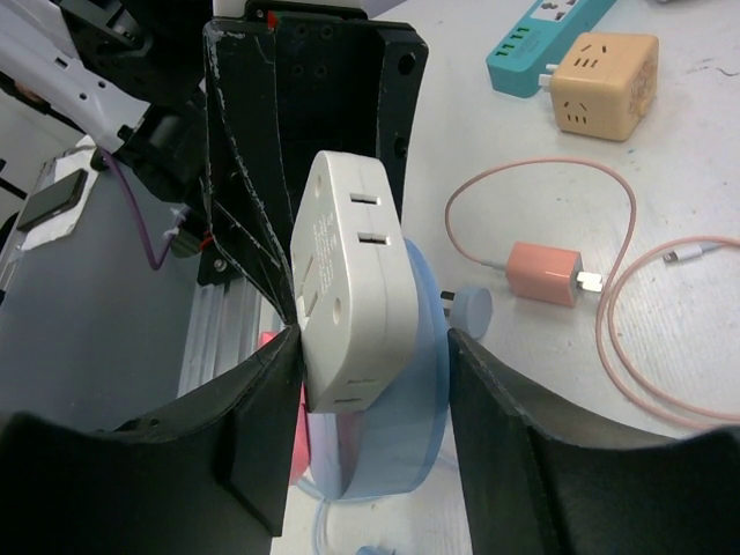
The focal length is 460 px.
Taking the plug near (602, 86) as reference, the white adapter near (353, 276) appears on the left side in the photo.
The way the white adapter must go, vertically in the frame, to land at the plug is up.
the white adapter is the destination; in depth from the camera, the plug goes closer
